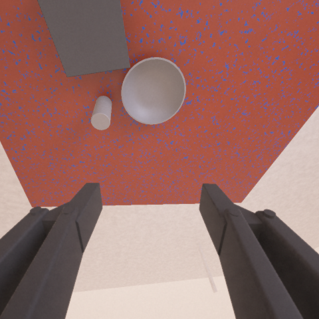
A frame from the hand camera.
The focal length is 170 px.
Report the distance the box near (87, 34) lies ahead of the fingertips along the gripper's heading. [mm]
212 mm.
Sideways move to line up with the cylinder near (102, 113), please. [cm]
Left 8.2 cm.
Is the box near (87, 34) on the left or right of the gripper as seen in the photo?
Left.
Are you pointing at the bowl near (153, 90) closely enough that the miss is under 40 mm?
No.
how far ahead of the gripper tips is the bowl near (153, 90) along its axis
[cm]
28.3 cm.
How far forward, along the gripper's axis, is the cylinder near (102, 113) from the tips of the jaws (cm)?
19.4 cm.
